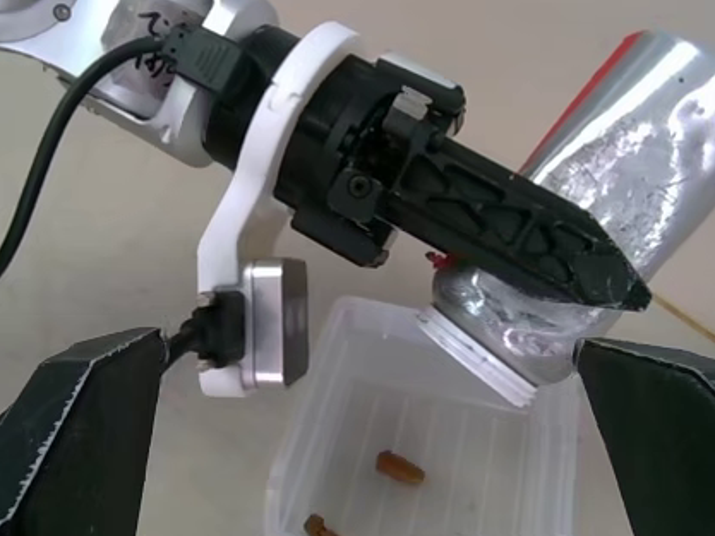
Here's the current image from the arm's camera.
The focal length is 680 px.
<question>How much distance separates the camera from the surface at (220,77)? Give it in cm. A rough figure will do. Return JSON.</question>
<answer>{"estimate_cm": 19}</answer>
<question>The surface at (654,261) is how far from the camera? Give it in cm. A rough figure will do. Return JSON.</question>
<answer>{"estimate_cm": 19}</answer>
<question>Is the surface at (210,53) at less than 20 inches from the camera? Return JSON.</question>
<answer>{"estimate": true}</answer>
